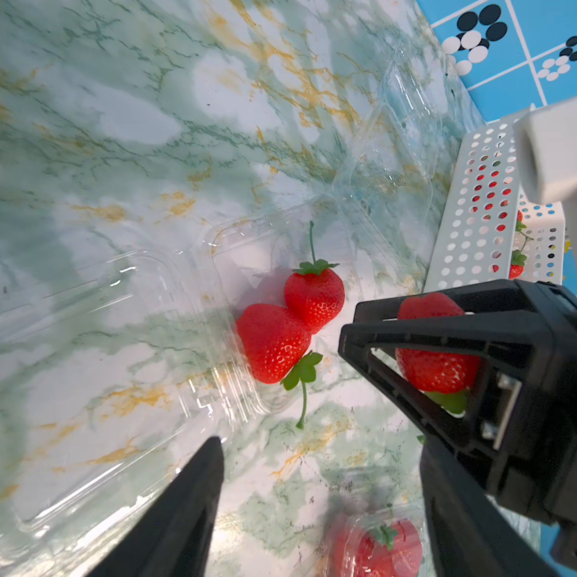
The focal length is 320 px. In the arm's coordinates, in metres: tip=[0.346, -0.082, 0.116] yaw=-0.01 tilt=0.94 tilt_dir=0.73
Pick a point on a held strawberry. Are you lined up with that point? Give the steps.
Held strawberry: at (437, 370)
Going straight down, the gripper lands at: (174, 392)
Error right in the picture ≈ 0.060 m
Error up in the picture ≈ 0.016 m
Picture right, in the arm's axes = (cos(yaw), sin(yaw)) = (cos(-0.01), sin(-0.01)) = (1.000, -0.010)
Picture up, in the arm's axes = (-sin(yaw), cos(yaw)) = (0.010, 1.000)
Move = error right × picture right + error up × picture up = 0.060 × (1.000, -0.010) + 0.016 × (0.010, 1.000) = (0.060, 0.015) m
New position = tip + move = (0.346, -0.082) + (0.060, 0.015) = (0.406, -0.067) m
Distance to move = √(0.060² + 0.015²) = 0.062 m
Lined up (within 0.02 m)? 0.062 ≥ 0.02, so no
